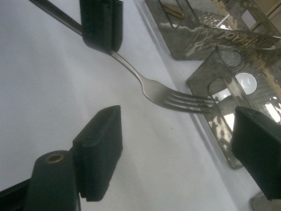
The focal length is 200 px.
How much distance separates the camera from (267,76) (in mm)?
413

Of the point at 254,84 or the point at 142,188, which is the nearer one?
the point at 142,188

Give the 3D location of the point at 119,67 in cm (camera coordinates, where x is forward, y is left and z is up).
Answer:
(26.7, 2.8, 5.2)

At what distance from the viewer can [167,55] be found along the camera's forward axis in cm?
32.1

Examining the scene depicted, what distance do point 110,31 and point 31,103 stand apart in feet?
0.36

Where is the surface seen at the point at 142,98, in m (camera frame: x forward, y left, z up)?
(0.256, -0.003, 0.009)

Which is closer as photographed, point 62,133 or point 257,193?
point 62,133

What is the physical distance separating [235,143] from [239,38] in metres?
0.30

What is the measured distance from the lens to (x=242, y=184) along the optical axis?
0.815 ft

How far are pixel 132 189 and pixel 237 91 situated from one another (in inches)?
6.43

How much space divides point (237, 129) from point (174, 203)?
14.7 cm

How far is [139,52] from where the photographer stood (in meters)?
0.30

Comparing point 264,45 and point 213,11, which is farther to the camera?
point 213,11

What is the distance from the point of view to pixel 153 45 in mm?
319

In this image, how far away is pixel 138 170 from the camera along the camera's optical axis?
0.21m

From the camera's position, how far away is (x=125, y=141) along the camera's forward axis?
0.22m

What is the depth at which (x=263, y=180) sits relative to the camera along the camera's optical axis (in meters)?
0.07
